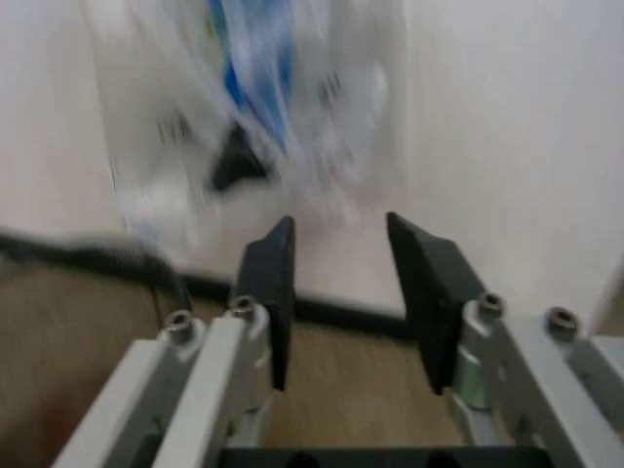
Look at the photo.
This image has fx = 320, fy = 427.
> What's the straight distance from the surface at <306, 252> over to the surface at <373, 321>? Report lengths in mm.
148 millimetres
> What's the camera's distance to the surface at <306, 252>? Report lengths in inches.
20.5 inches
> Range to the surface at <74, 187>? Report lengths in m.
0.585 metres
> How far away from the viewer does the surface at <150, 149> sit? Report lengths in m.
0.400 metres
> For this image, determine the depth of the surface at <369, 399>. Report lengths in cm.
46.5 centimetres
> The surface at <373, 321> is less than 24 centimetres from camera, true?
no
